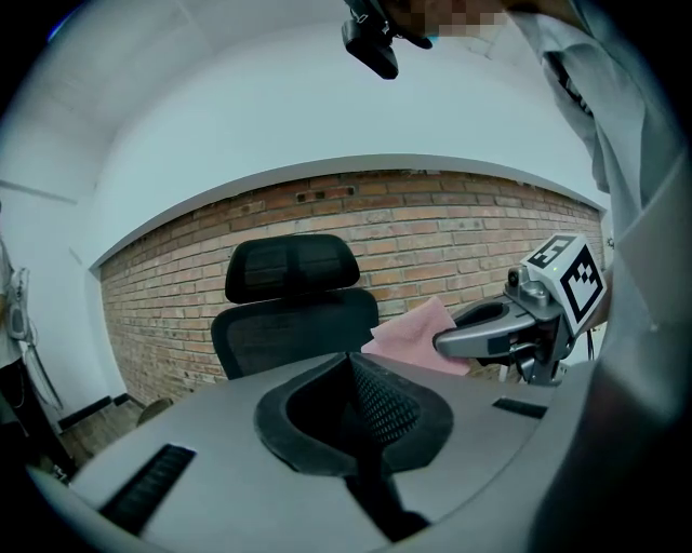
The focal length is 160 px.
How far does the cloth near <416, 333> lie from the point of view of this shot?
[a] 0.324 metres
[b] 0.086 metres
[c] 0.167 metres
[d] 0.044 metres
[c] 0.167 metres
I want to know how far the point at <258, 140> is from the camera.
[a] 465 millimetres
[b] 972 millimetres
[a] 465 millimetres
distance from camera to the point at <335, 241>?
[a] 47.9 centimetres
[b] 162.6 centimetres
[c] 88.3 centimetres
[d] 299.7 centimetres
[a] 47.9 centimetres
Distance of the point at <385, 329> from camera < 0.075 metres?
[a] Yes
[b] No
[b] No
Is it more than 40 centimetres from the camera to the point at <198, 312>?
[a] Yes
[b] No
[a] Yes
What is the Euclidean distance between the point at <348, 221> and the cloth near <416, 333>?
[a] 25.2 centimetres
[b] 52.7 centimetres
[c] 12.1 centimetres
[b] 52.7 centimetres
